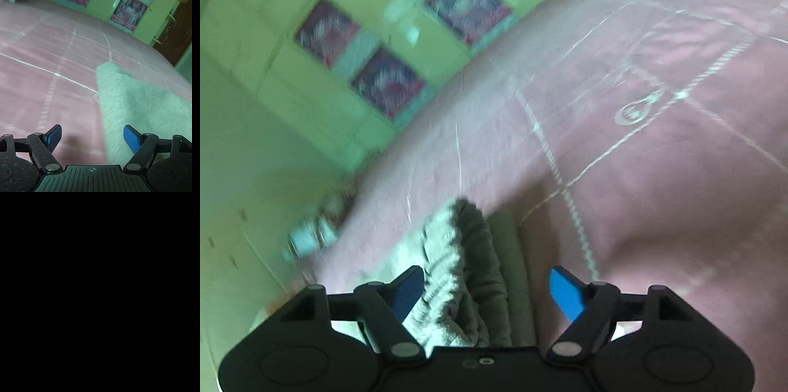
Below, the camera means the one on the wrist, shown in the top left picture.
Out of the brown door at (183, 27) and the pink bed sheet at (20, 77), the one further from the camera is the brown door.
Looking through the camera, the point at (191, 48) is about 8 feet away.
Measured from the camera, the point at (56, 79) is 1 foot away.
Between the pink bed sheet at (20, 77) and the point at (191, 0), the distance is 10 feet.
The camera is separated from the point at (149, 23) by 6 feet.
